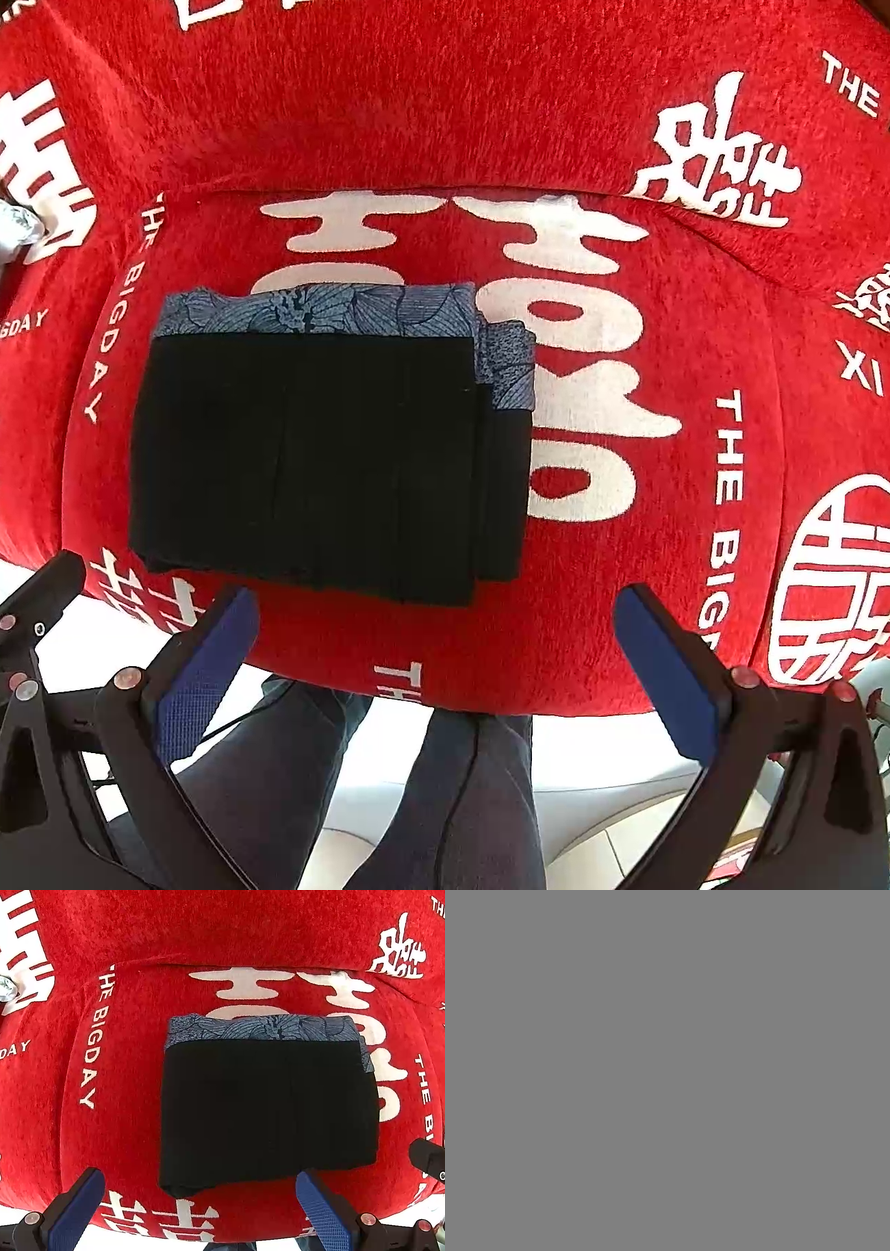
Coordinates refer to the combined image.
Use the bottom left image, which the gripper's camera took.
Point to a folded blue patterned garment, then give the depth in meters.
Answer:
(265, 1027), 0.263 meters

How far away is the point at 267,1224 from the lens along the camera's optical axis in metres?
0.272

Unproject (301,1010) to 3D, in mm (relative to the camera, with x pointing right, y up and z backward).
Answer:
(131, 101, -355)

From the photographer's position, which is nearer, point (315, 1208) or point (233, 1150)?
point (315, 1208)

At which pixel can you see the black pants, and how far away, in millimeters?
[267,1109], 247 millimeters

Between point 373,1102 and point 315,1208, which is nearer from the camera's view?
point 315,1208

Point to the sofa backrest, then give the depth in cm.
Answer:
(197, 915), 31.0 cm

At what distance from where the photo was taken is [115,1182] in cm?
27.2

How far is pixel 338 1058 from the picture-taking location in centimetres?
26.0

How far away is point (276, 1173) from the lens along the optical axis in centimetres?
23.3

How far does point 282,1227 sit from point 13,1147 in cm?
48.8

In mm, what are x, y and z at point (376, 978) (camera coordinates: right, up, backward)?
(317, 198, -364)

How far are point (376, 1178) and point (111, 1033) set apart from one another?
48.5 centimetres

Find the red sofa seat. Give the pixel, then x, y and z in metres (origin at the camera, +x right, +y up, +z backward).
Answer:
(122, 1091), at (-0.146, -0.028, -0.312)

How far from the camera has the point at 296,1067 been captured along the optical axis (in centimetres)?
25.7

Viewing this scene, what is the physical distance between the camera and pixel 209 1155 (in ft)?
0.785

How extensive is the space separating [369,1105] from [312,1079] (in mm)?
91

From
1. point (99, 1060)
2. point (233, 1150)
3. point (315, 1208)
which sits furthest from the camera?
point (99, 1060)

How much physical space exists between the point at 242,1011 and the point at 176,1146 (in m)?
0.227

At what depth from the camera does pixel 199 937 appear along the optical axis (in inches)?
13.54

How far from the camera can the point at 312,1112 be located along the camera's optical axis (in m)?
0.246
